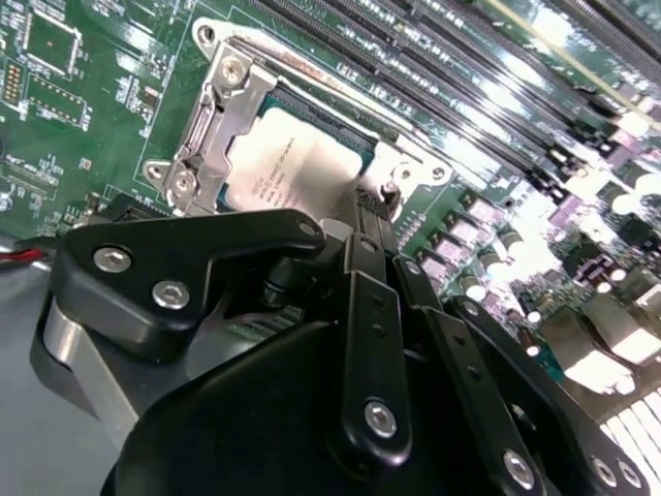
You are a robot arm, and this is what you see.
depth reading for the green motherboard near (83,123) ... 6 inches
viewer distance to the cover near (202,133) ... 6 inches
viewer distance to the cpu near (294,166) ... 6 inches
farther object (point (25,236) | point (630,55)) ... Point (25,236)
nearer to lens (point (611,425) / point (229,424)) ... Point (229,424)
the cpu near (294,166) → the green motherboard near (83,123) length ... 3 inches
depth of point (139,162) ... 6 inches
